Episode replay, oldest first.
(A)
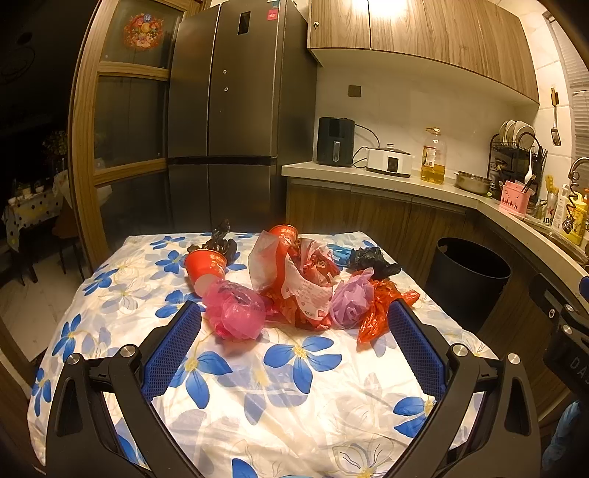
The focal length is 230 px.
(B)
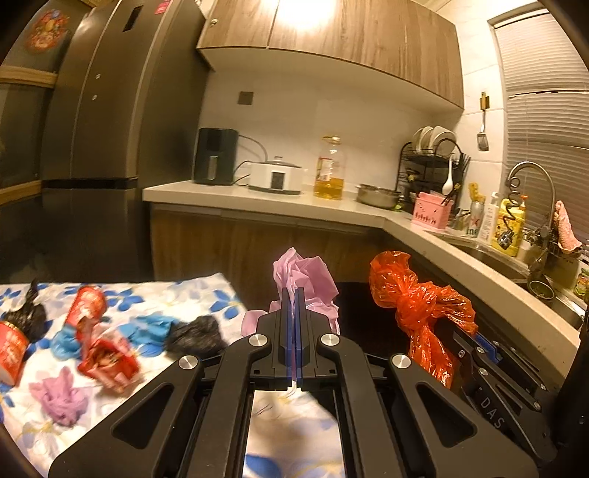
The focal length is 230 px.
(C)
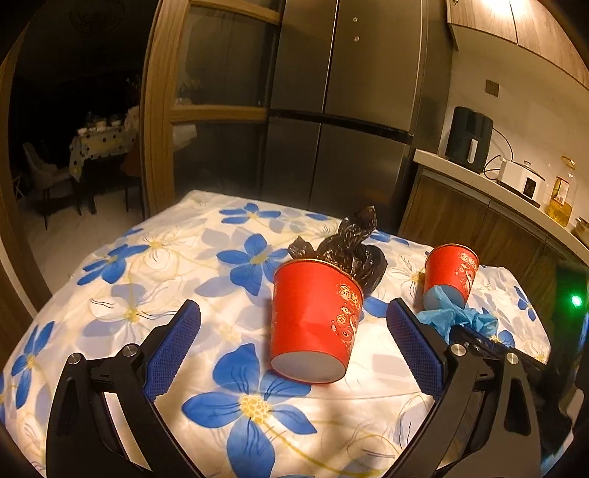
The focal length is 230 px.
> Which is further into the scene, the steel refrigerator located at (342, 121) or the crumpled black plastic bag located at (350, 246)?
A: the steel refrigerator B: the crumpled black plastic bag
A
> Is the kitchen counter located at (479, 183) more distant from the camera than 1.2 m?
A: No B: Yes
A
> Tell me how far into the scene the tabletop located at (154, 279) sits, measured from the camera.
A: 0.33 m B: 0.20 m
B
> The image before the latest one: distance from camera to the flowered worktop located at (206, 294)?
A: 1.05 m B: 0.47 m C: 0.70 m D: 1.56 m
B
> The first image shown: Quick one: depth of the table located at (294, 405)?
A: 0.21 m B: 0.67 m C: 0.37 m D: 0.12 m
A
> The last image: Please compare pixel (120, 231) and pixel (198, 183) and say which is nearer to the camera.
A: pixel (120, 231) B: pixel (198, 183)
B
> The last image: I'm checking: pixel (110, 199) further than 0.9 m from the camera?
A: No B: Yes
B
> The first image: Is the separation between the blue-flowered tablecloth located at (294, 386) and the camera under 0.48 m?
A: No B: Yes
B
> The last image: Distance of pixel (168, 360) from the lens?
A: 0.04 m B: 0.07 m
B
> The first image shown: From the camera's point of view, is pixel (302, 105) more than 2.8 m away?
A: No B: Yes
A
